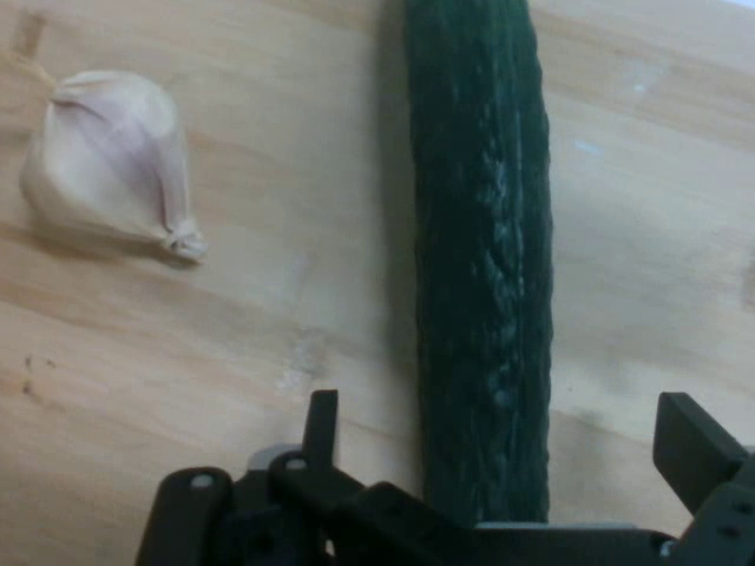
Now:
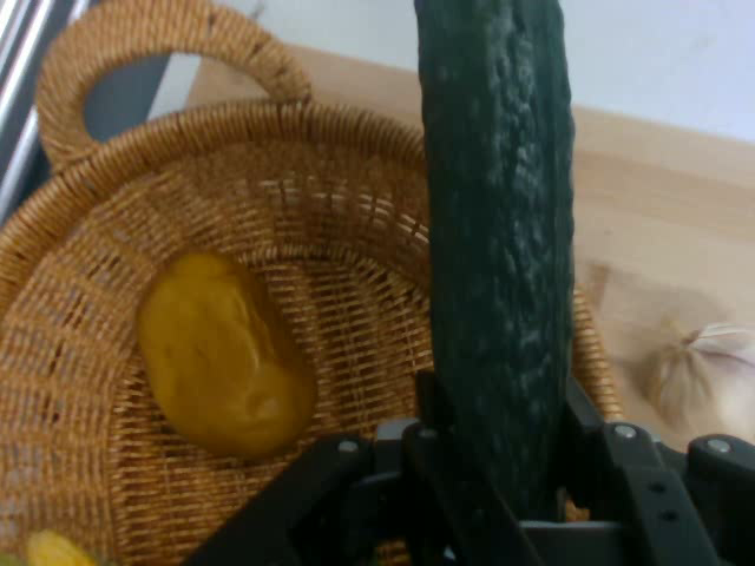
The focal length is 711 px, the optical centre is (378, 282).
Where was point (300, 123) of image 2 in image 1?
out of view
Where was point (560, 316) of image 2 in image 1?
moved
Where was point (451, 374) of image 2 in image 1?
moved
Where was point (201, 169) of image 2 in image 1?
out of view
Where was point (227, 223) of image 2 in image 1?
out of view
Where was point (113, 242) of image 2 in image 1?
out of view
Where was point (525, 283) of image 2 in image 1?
moved
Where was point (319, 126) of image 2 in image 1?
out of view
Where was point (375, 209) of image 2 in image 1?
out of view
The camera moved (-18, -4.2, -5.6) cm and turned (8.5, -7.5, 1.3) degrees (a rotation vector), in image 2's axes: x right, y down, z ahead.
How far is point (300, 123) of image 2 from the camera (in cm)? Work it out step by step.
Same point in image 1: out of view, so can't triangulate
Depth by eye ≈ 28.2 cm
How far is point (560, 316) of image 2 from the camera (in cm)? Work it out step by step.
Same point in image 1: it moved, so can't triangulate
Depth by eye ≈ 15.2 cm
